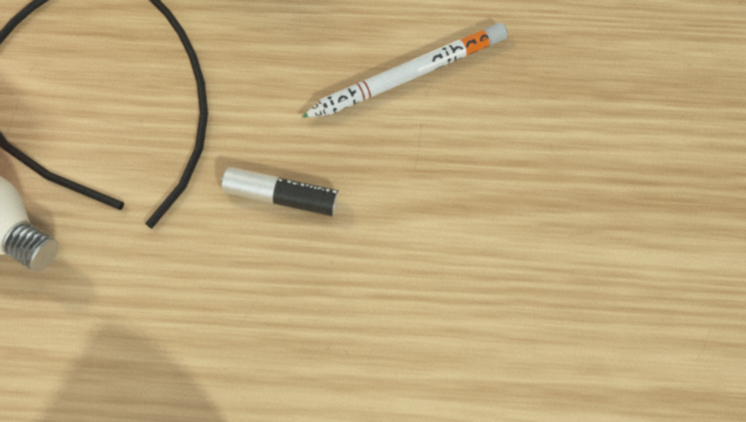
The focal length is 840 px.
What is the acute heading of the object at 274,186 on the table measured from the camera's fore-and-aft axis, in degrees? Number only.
77

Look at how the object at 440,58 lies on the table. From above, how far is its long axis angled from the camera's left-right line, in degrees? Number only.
27

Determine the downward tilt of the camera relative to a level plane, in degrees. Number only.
65

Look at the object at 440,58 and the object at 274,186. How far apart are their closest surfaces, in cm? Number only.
2.9

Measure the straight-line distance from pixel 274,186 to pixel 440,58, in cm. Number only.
8.9

